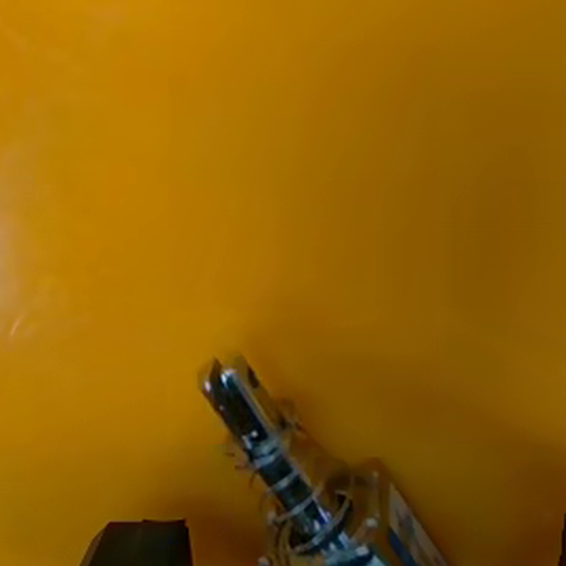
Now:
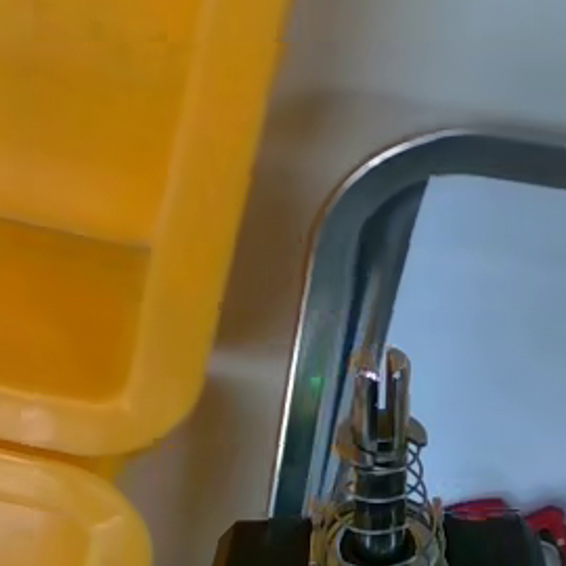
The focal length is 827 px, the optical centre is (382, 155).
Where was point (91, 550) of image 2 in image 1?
out of view
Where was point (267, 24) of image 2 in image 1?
out of view
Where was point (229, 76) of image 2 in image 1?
out of view
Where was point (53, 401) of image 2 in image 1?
out of view
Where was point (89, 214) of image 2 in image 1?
out of view
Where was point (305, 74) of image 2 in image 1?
out of view
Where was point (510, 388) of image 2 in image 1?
out of view
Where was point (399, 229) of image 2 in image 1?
out of view
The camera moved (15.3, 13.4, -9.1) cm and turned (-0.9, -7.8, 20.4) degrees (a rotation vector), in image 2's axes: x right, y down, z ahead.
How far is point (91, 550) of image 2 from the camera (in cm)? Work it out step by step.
Same point in image 1: out of view, so can't triangulate
Depth: about 20.1 cm
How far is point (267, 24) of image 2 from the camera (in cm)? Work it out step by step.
Same point in image 1: out of view, so can't triangulate
Depth: about 15.7 cm
